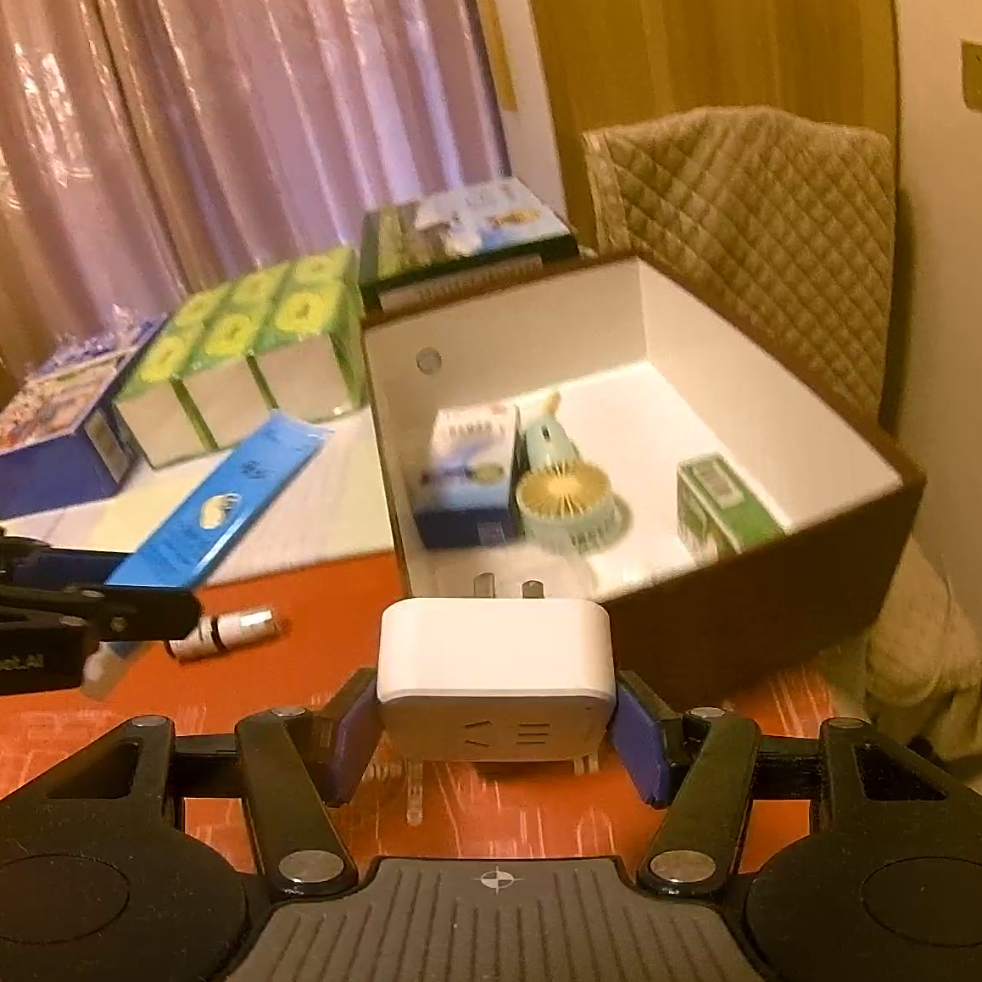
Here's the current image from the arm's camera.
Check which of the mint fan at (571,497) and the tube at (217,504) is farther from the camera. The mint fan
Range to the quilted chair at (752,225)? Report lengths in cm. 67 cm
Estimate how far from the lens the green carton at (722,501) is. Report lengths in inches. 13 in
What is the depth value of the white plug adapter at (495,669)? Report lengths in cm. 12 cm
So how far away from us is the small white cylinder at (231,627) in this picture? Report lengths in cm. 40 cm
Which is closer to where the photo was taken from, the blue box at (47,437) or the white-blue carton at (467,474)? The white-blue carton
